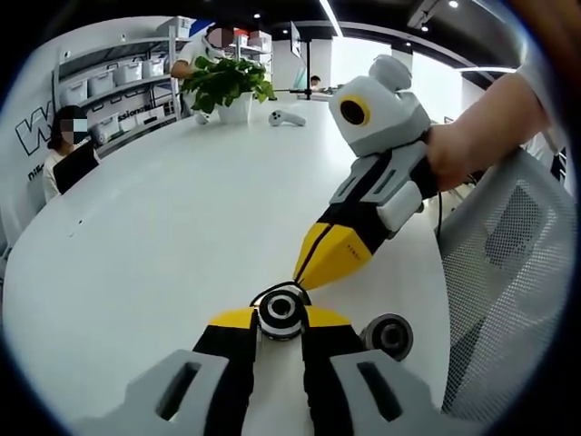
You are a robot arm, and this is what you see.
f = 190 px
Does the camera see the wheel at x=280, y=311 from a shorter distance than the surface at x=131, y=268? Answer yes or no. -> yes
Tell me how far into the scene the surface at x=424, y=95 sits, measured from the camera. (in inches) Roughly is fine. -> 121 in
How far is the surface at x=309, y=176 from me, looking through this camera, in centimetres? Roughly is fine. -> 31 cm
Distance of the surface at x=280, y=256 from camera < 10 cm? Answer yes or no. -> no
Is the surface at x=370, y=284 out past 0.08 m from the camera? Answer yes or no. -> yes
